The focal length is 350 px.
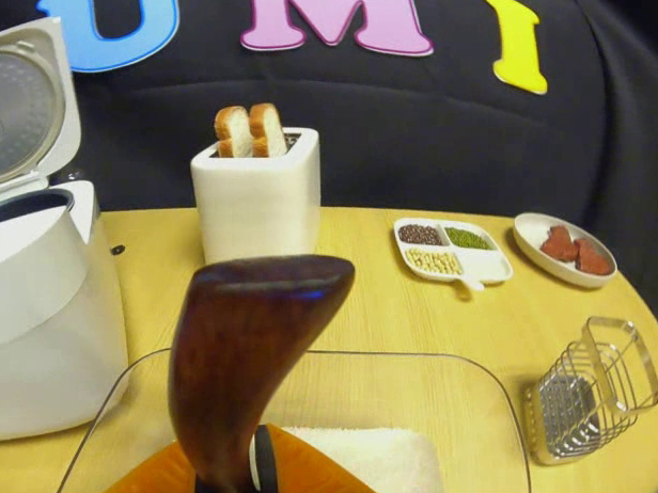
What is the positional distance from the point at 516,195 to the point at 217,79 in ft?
2.276

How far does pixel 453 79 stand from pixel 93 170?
30.82 inches

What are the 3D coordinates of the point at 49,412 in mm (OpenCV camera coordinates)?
(-183, 129, 148)

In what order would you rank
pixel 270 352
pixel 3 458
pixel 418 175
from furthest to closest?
1. pixel 418 175
2. pixel 3 458
3. pixel 270 352

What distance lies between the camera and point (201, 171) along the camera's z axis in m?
0.324

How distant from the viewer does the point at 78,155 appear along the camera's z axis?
0.572 metres

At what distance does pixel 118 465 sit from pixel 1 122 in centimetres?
42.3

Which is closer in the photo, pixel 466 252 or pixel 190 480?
pixel 190 480

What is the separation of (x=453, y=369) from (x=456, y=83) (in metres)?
0.591

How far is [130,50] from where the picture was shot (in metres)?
0.476

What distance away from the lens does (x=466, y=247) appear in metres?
0.482

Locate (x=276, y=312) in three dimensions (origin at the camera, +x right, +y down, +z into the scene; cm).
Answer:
(-0.9, 1.3, 6.0)

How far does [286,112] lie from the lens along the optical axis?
0.595m

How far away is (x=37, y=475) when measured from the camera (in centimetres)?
13.4

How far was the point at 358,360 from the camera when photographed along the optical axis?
297mm

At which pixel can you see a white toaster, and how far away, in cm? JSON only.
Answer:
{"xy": [259, 192], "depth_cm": 33.0}

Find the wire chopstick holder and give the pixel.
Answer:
(590, 390)

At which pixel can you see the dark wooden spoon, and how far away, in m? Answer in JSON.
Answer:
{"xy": [243, 358], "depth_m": 0.061}

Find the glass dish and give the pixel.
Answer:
(488,422)

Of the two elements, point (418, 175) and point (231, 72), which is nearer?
point (231, 72)

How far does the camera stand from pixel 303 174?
0.336 metres
